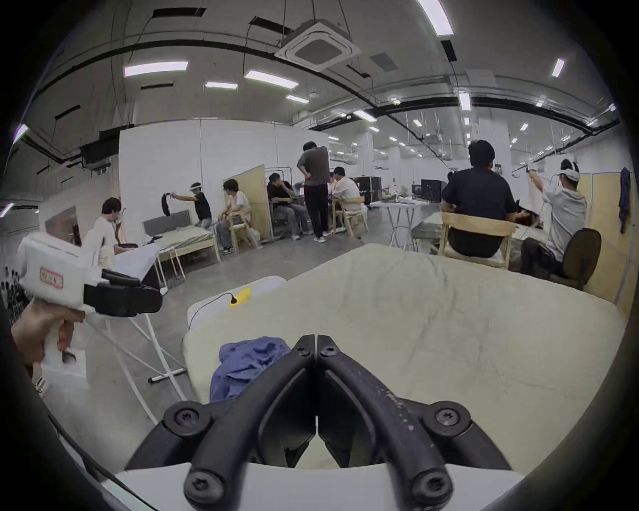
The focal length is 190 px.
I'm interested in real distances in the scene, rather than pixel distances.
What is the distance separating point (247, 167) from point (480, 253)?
16.349 feet

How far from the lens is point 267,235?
10.717 feet

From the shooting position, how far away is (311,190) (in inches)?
109.33

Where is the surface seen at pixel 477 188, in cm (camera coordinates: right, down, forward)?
(97.0, -41.6, 84.7)

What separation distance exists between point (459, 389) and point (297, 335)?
42.9 cm

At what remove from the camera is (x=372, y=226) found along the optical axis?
4.065 meters

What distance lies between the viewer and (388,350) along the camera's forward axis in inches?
16.05

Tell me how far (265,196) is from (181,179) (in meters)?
2.281

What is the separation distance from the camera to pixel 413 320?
1.618ft

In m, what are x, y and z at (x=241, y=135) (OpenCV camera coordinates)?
(-2.052, -3.131, 4.005)

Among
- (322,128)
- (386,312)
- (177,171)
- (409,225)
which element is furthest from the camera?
(322,128)

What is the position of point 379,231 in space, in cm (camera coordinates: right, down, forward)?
(118.1, -49.4, 359.8)

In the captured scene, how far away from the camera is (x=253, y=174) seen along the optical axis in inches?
121.04

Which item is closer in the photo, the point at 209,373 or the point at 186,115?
the point at 209,373

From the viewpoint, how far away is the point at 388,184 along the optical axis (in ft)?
25.326

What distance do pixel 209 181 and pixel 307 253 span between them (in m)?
3.130

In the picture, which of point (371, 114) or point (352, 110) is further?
point (352, 110)

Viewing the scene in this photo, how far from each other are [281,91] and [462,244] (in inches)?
305.74

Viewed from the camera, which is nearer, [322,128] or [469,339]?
[469,339]

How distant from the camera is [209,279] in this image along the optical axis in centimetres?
205.2

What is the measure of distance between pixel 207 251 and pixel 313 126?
23.189 ft

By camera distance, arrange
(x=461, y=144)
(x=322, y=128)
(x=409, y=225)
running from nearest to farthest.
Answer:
(x=409, y=225)
(x=461, y=144)
(x=322, y=128)

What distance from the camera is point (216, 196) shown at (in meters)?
3.882
